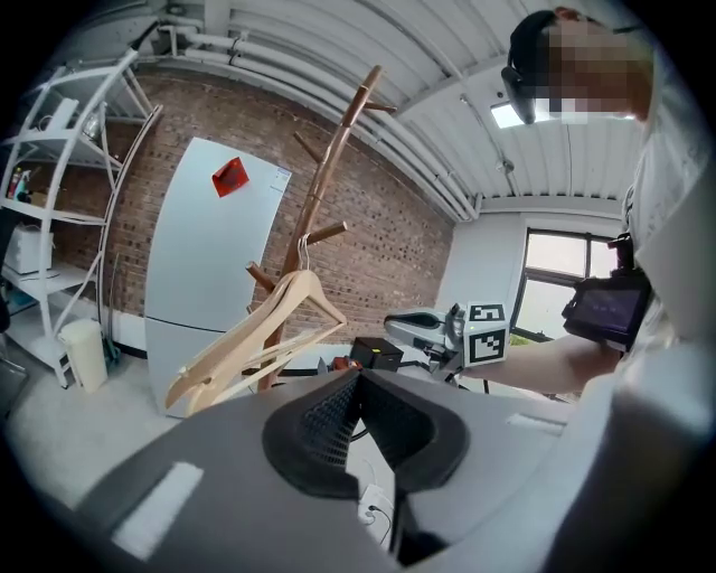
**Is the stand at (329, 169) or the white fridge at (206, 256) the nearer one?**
stand

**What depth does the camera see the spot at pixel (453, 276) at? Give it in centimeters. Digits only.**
250.4

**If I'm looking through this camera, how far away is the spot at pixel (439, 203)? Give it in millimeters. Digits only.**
2229

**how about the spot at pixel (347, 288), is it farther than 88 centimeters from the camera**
yes

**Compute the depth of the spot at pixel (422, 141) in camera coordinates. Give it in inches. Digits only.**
61.7

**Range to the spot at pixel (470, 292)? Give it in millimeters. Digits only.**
2245

